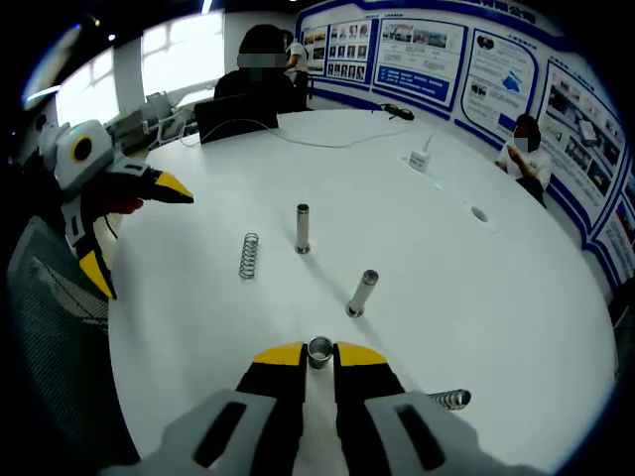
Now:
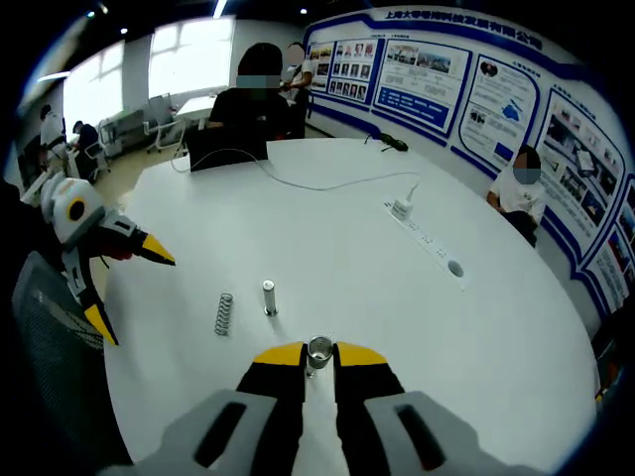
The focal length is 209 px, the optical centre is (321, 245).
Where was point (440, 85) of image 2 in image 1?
[438, 60]
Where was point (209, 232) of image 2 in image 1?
[227, 186]
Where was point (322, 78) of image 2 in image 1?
[319, 62]
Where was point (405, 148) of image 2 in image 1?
[411, 117]
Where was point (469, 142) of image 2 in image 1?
[472, 114]
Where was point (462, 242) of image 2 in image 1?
[481, 194]
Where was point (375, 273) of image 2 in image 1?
[405, 212]
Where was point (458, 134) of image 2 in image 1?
[461, 107]
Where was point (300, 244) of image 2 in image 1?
[324, 189]
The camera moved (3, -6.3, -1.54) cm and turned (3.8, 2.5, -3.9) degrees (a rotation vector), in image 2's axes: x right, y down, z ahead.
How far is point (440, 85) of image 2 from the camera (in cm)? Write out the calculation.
In image 1: (438, 60)
Lens distortion: too large to triangulate
Depth ≈ 139.0 cm
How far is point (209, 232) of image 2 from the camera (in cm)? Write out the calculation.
In image 1: (227, 186)
Lens distortion: too large to triangulate
Depth ≈ 31.8 cm
